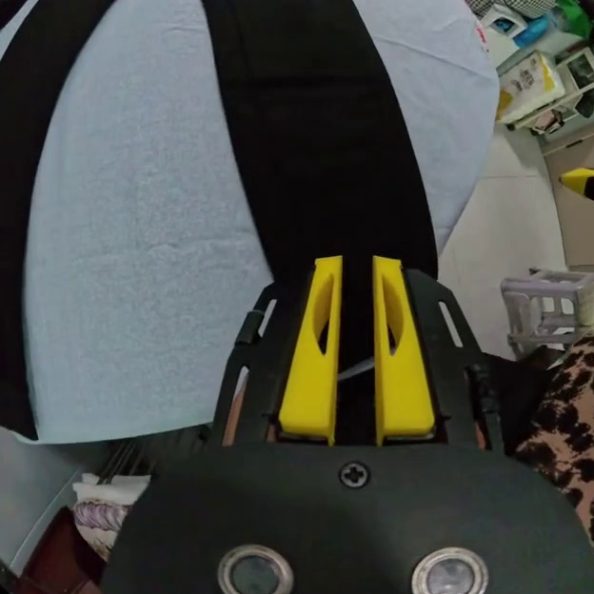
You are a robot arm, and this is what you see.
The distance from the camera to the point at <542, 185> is 1143 mm.
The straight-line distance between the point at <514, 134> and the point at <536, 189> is 379 mm.
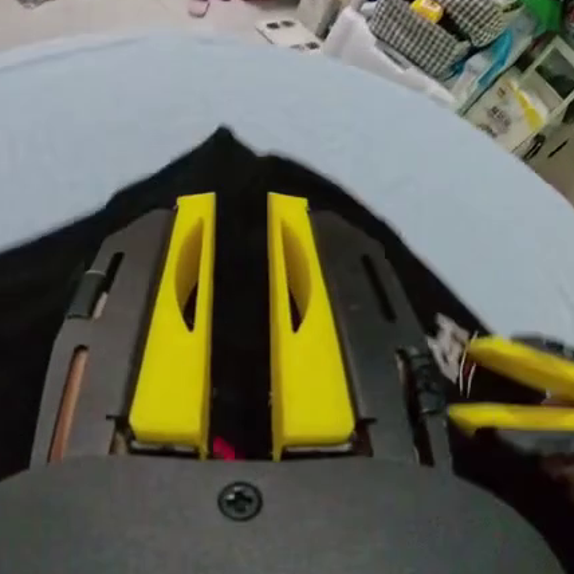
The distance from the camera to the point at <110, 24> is 1139 mm.
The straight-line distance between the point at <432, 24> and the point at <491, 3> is 182 mm.
